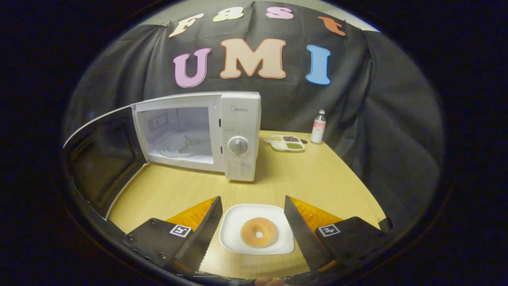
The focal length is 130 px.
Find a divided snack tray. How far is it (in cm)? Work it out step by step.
Pixel: (287, 143)
Edges: (265, 141), (303, 144)
Size in pixels = sqrt((303 - 265)^2 + (144 - 141)^2) = 38 px
Actual size ≈ 18.1 cm
Depth = focal length * actual size / size in pixels = 130 * 18.1 / 38 = 61.9 cm
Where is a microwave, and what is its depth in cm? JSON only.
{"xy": [238, 131], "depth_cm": 26.6}
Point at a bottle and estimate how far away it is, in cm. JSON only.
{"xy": [318, 127], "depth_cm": 56.1}
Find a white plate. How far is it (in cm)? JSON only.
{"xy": [238, 238], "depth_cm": 18.1}
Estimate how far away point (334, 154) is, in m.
0.51
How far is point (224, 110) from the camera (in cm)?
24.5
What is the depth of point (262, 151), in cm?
51.3
